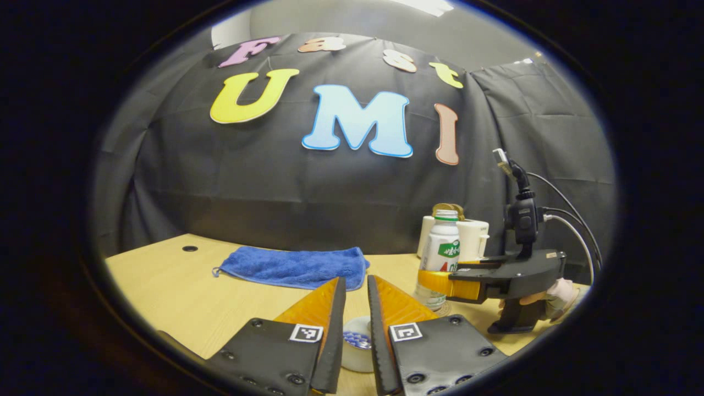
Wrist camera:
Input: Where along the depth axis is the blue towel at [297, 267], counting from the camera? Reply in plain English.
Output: The depth of the blue towel at [297, 267] is 39.8 centimetres.
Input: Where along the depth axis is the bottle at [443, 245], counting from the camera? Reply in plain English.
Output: The depth of the bottle at [443, 245] is 21.3 centimetres.
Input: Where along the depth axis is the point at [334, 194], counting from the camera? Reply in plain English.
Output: The depth of the point at [334, 194] is 60.9 centimetres.
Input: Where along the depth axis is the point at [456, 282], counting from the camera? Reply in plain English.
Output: The depth of the point at [456, 282] is 18.0 centimetres.
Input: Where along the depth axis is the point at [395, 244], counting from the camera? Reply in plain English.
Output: The depth of the point at [395, 244] is 66.9 centimetres.
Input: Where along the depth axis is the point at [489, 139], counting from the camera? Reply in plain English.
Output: The depth of the point at [489, 139] is 68.5 centimetres.
